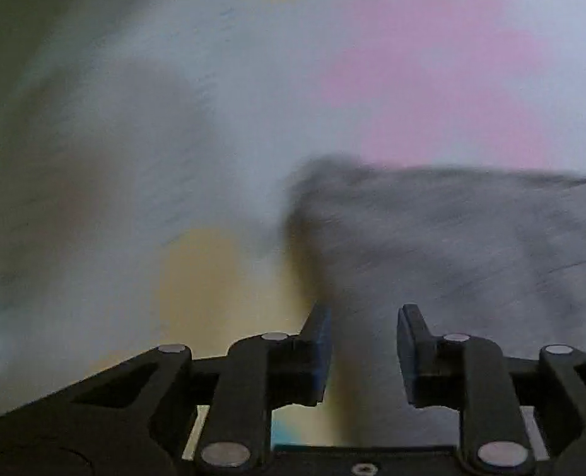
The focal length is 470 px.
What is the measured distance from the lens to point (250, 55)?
0.43 metres

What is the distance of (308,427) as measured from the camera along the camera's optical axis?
0.26 metres

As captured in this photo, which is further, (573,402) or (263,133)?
(263,133)

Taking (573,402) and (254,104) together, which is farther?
(254,104)

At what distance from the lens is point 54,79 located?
455 mm

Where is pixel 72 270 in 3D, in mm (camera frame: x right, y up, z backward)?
(-170, -26, -334)

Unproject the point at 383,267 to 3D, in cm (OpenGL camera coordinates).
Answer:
(5.8, -1.9, -30.1)

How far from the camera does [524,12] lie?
436 millimetres

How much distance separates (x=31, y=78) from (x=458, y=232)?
482 mm

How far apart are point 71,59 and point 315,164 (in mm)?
329

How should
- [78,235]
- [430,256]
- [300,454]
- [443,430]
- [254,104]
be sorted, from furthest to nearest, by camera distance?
1. [254,104]
2. [78,235]
3. [430,256]
4. [443,430]
5. [300,454]

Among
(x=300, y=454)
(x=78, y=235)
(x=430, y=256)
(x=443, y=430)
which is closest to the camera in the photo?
(x=300, y=454)

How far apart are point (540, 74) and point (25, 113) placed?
0.53 m

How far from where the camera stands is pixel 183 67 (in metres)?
0.43

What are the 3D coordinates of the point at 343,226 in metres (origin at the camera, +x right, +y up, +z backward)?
(0.034, 0.008, -0.318)

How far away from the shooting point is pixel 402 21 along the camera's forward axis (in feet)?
1.44

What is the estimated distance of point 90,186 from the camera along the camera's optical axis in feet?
1.22

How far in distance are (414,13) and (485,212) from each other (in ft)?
0.85

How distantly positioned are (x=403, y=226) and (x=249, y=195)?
11.6 centimetres

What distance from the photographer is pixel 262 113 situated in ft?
1.29

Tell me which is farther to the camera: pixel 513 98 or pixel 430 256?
pixel 513 98

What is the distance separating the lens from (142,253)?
1.100ft

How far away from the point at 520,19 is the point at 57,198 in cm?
49.7
